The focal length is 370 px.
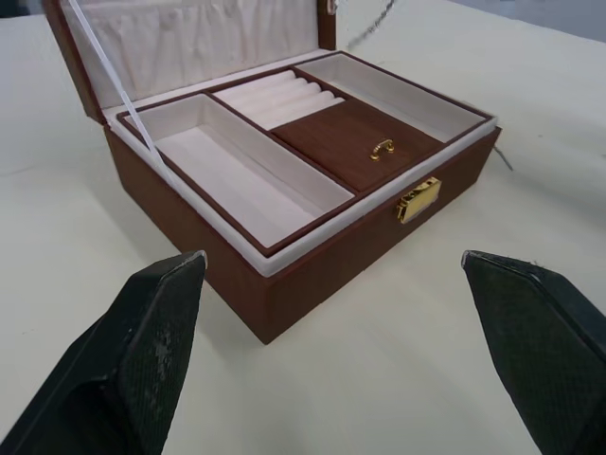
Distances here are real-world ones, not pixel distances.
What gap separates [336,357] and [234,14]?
0.863 ft

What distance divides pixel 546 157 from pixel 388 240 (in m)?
0.212

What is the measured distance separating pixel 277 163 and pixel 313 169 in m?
0.032

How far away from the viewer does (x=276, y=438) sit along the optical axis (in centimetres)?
16.0

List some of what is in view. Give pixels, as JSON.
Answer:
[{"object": "white ribbon stay", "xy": [115, 80]}]

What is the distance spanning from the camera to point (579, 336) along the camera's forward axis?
2.39 inches

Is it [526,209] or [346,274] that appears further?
[526,209]

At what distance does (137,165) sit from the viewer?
22.3cm

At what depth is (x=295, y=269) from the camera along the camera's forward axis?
169 mm

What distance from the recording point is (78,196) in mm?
271

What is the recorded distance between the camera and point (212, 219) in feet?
0.579

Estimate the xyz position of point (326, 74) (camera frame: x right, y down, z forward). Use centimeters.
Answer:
(2.1, -14.1, 34.5)

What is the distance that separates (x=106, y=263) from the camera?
0.226 metres

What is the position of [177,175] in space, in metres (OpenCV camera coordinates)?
(-0.066, -0.027, 0.197)

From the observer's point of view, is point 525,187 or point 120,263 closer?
point 120,263

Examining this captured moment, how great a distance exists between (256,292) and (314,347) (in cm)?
4.9

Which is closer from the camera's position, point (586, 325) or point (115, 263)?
point (586, 325)

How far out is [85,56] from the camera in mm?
235
